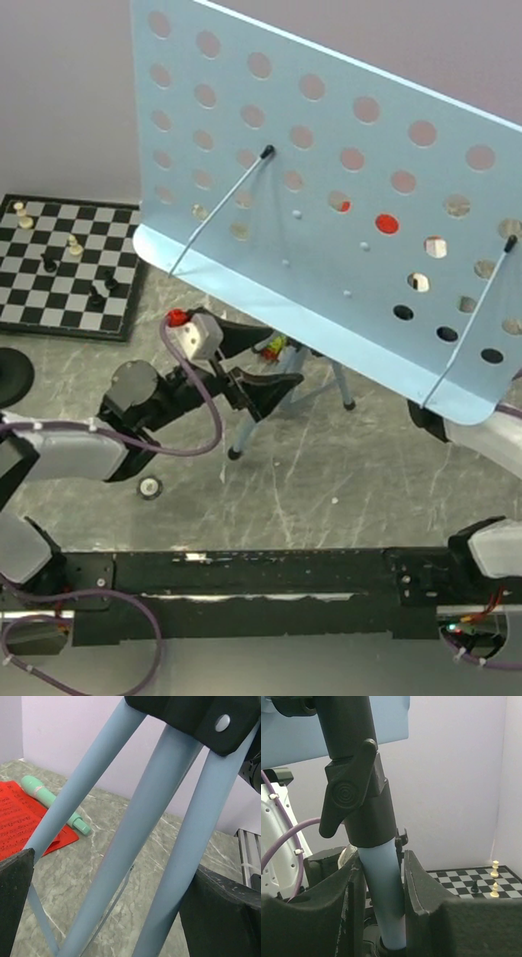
To bring the tool in line with the mint-green toy microphone at (43, 794), nudge it left.
The approach-axis offset between the TCP and the mint-green toy microphone at (43, 794) is 32 cm.
Measured against the claw, the tripod legs at (136, 838) lie right.
The photo places the tripod legs at (136, 838) at a depth of 12 cm.
